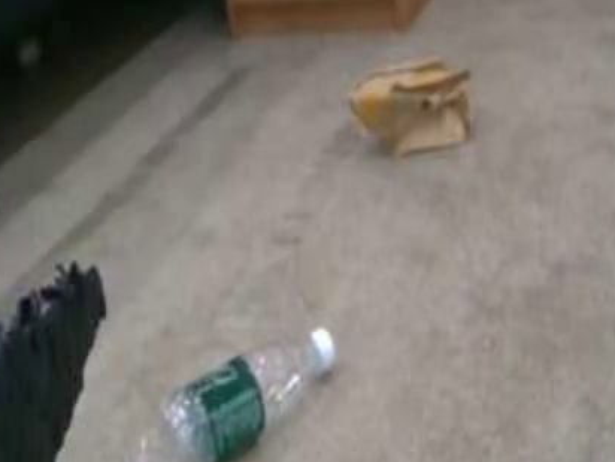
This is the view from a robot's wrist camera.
Measured from the camera, point x=430, y=30 is 1.4 m away.
The 3D distance between point x=361, y=355 and point x=60, y=38 comes to 1.4 m.
Of the two, point x=532, y=235 and point x=20, y=48, the farther is point x=20, y=48.
Point x=60, y=38 lies at roughly 1.9 m from the camera.
